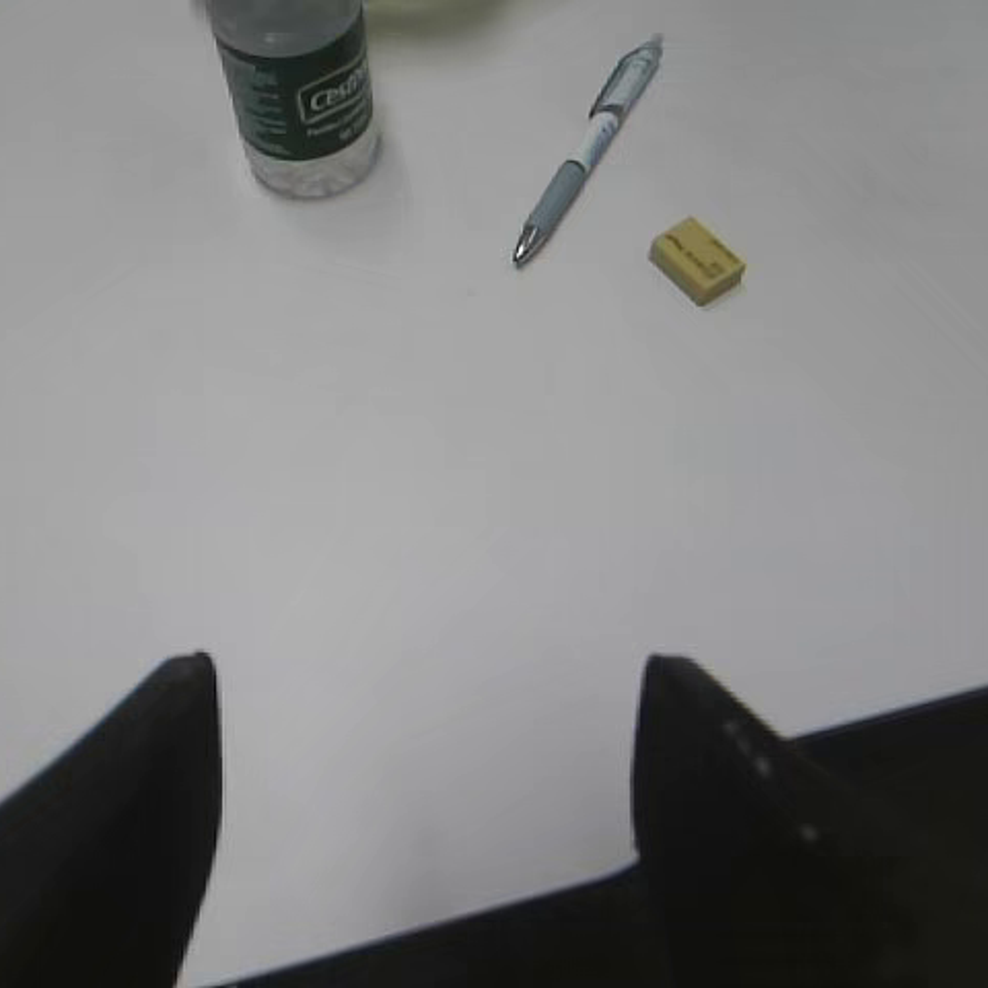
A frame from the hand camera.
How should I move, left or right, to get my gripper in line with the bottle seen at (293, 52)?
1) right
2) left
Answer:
2
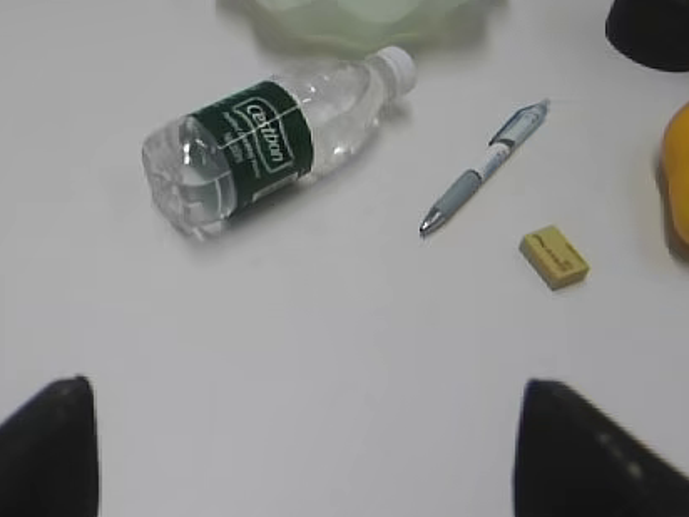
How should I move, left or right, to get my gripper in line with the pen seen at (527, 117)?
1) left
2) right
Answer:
2
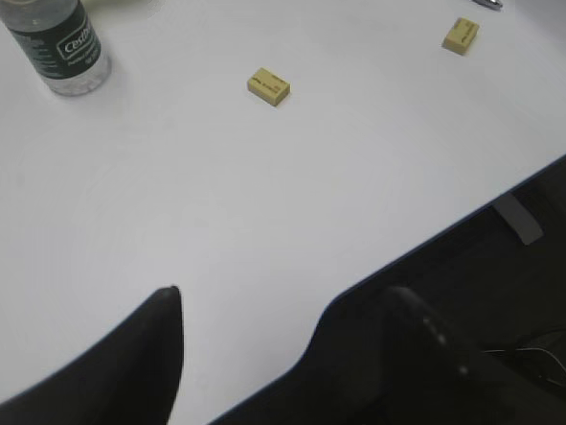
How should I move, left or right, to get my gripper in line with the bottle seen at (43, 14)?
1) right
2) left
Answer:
2
